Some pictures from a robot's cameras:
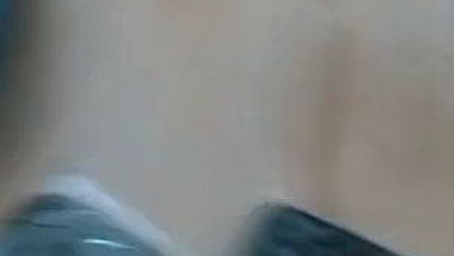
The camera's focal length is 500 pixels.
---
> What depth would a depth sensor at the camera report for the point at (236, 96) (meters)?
It's roughly 0.140 m from the lens.
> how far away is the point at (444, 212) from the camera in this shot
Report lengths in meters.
About 0.129 m from the camera.
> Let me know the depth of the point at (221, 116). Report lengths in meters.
The point at (221, 116) sits about 0.136 m away.
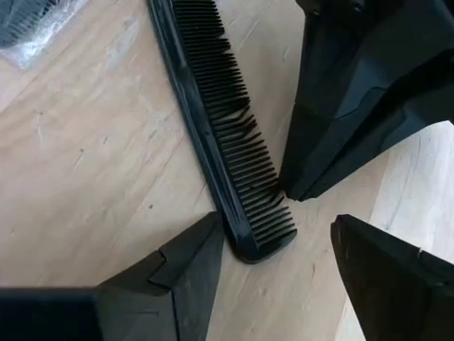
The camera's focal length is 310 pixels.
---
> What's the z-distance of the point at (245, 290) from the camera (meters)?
Looks like 0.107 m.
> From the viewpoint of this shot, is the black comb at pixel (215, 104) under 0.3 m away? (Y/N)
Y
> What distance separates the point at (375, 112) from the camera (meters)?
I'd say 0.105 m.
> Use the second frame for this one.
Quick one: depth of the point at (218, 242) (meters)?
About 0.096 m.
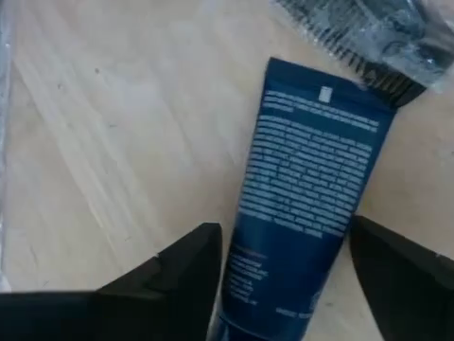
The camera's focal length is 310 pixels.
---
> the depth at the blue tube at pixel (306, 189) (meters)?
About 0.086 m from the camera.
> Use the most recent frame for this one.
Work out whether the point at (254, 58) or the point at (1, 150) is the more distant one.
Looks like the point at (1, 150).
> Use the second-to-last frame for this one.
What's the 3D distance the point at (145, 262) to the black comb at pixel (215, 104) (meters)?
It comes to 0.063 m.
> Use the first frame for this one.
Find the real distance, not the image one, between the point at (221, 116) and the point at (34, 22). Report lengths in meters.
Somewhere around 0.056 m.
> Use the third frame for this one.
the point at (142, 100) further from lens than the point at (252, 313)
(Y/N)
Y
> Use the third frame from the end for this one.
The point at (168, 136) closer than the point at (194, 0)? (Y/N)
Y
